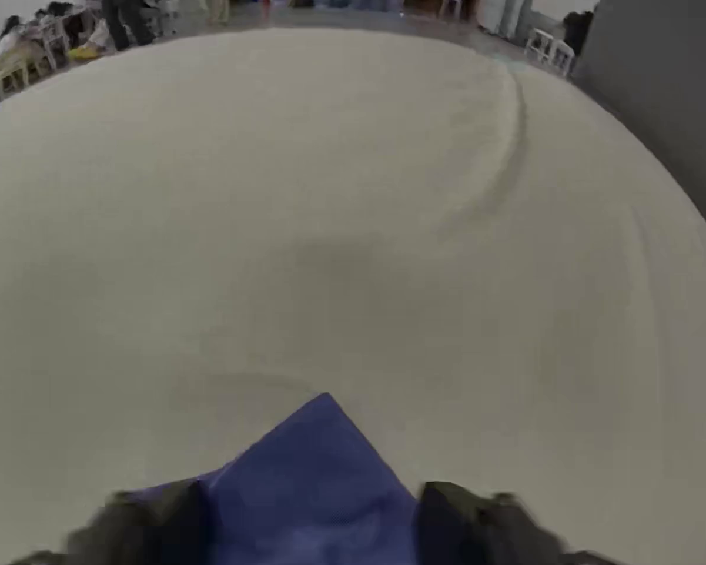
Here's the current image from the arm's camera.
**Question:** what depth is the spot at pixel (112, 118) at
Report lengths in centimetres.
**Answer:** Depth: 32.3 cm.

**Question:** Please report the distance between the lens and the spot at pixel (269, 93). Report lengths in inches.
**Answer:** About 13.7 in.

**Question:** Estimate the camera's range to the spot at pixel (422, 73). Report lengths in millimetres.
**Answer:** Its depth is about 419 mm.

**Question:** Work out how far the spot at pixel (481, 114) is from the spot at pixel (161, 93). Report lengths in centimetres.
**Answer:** I get 40.2 cm.

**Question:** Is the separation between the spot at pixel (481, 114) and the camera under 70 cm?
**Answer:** yes

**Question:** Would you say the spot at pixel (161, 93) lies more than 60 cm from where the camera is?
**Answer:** no

